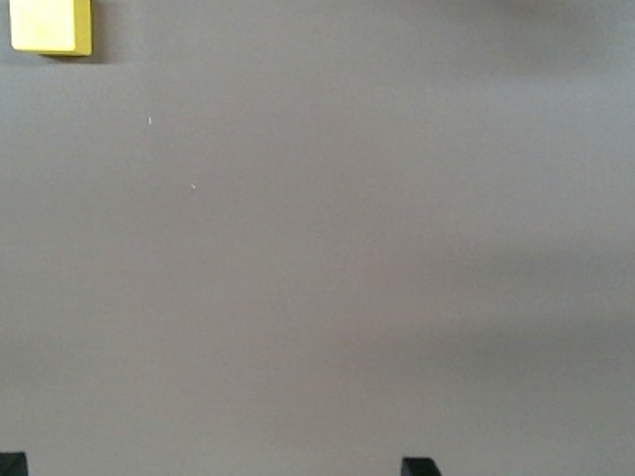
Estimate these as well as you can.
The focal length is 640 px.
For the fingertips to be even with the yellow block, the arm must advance 34.1 centimetres.
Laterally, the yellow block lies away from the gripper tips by 14.8 centimetres left.
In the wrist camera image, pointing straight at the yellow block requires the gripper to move up.
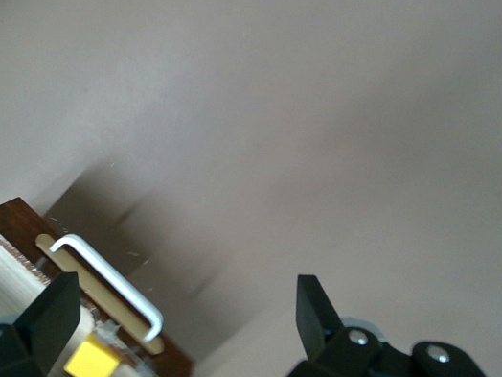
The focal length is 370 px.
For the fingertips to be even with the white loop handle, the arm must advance 27.3 centimetres.
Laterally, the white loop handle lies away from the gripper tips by 15.7 centimetres left.
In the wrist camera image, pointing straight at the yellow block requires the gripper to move down.
